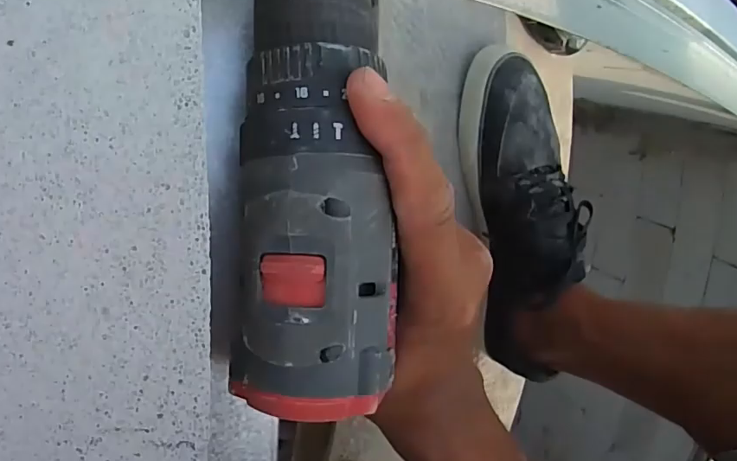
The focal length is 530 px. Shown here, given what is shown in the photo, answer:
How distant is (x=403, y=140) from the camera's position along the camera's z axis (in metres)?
0.151

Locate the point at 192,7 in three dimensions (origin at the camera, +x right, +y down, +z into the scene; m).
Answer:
(-0.038, -0.054, 0.114)

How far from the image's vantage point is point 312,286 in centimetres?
14.8

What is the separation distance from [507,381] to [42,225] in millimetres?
554

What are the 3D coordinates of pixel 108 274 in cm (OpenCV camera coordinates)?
(-5.7, 1.0, 10.6)

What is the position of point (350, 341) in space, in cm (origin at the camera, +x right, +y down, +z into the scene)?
(-0.5, 3.1, 15.1)

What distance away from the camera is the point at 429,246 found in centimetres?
16.3

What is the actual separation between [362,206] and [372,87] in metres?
0.034

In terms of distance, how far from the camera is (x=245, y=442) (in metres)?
0.192

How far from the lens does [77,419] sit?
104mm

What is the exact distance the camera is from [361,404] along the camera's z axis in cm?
15.4

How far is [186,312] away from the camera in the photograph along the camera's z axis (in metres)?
0.117

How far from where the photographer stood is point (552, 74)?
1.699ft

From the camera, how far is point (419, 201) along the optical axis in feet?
0.511
